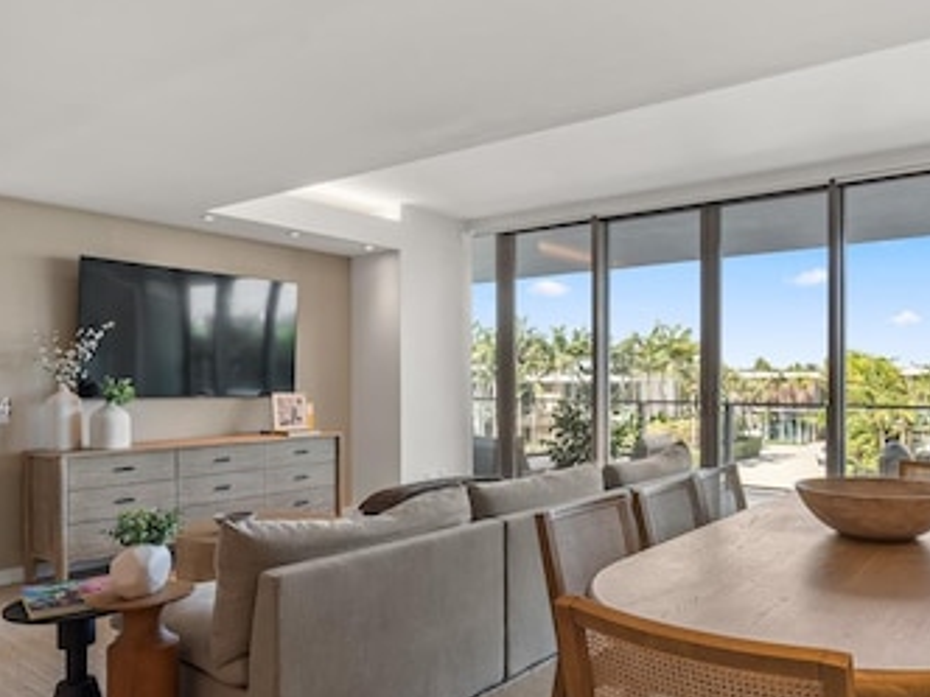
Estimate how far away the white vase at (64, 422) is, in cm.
462.9
